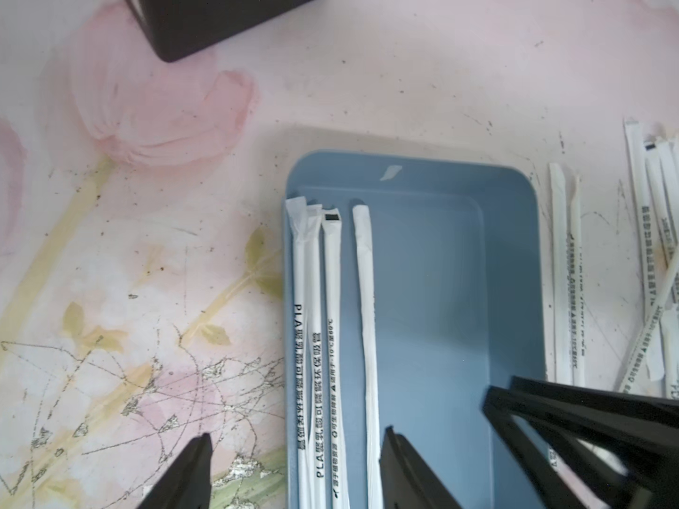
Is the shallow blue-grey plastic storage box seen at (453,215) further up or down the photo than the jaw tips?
up
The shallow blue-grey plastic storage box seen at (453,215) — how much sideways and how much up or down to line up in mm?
right 123, up 16
